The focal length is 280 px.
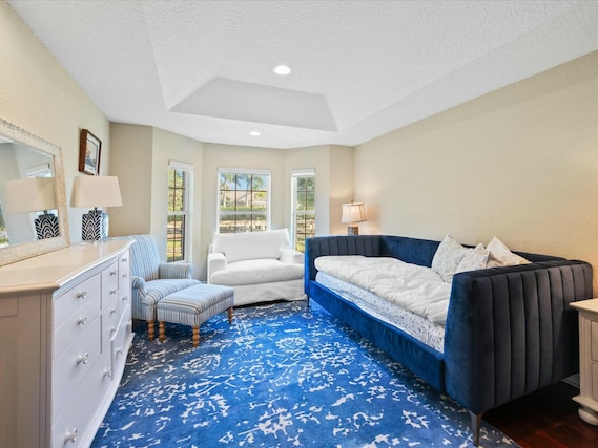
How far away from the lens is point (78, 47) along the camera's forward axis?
1.91 meters

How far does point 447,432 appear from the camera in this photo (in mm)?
1541

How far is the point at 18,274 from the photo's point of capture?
1.13 m

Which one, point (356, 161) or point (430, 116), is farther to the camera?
point (356, 161)

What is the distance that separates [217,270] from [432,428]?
2.73 m

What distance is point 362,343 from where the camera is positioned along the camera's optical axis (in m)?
2.63

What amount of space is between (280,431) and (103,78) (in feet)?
9.78

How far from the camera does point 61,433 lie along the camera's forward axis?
1.09m

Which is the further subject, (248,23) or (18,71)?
(248,23)

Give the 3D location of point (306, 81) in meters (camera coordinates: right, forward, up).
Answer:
(0.08, 3.02, 1.57)

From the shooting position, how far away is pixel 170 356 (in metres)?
2.36

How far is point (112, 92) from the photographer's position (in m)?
2.62

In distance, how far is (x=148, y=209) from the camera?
365cm

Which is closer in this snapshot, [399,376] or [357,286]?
[399,376]

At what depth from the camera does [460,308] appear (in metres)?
1.45

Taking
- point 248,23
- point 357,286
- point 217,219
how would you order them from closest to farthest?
point 248,23
point 357,286
point 217,219

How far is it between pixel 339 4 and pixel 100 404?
113 inches

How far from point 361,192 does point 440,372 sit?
3.34m

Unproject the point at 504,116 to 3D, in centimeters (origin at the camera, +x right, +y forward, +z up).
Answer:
(187, 251, 98)

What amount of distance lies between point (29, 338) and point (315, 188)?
13.7ft

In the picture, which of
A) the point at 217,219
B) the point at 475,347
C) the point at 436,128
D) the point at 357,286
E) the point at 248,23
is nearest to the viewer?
the point at 475,347

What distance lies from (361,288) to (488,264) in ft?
3.41

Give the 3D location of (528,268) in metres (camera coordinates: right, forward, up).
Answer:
(1.34, 1.61, -0.26)
